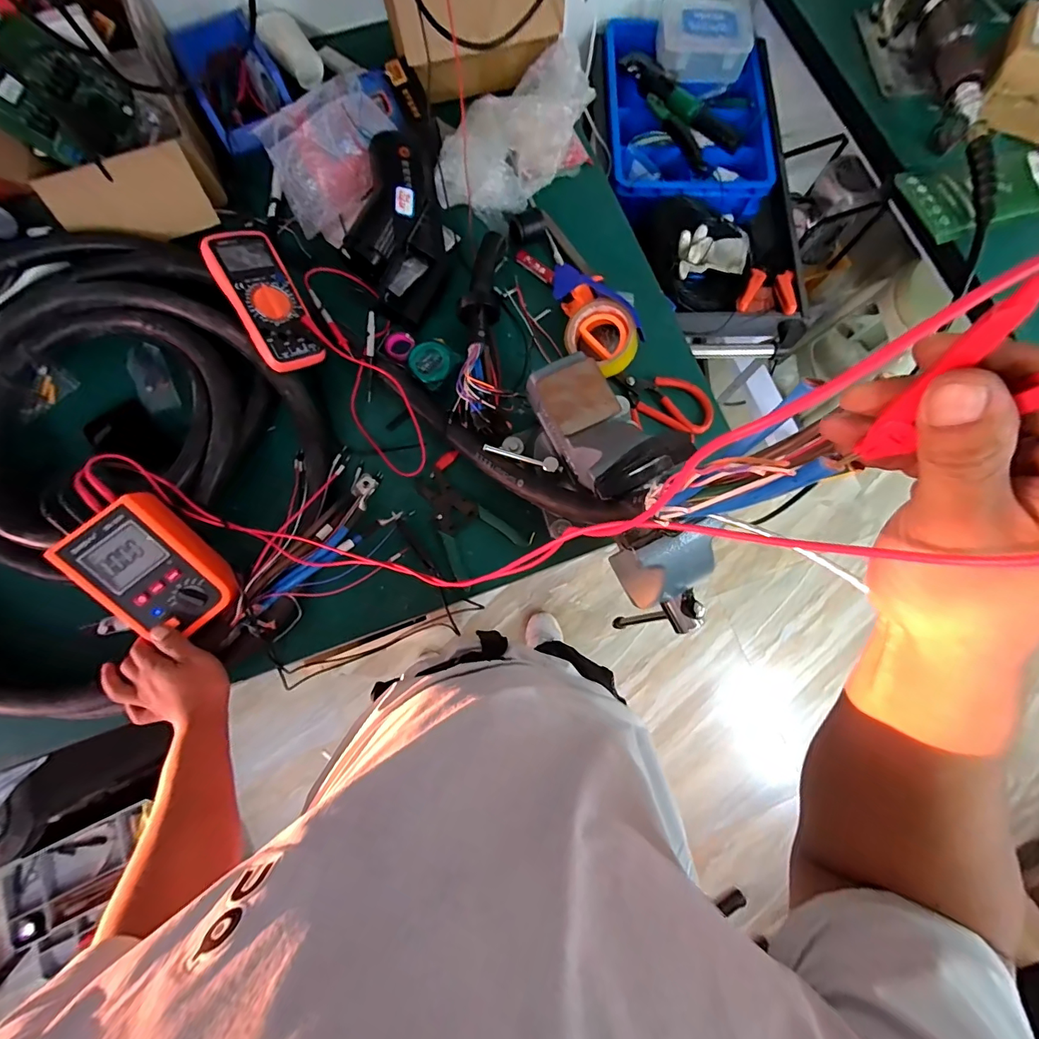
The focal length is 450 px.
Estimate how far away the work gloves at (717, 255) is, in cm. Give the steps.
Edges: (677, 251), (749, 251)
True size across the view ≈ 13.2 cm
Apparent size = 749 - 677 = 72 px
Depth = focal length · true size / apparent size = 450 · 13.2 / 72 = 82.5 cm
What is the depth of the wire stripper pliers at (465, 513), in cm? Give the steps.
Edges: (442, 455), (521, 553)
True size across the view ≈ 16.9 cm
Apparent size = √((521 - 442)² + (553 - 455)²) = 126 px
Depth = focal length · true size / apparent size = 450 · 16.9 / 126 = 60.4 cm
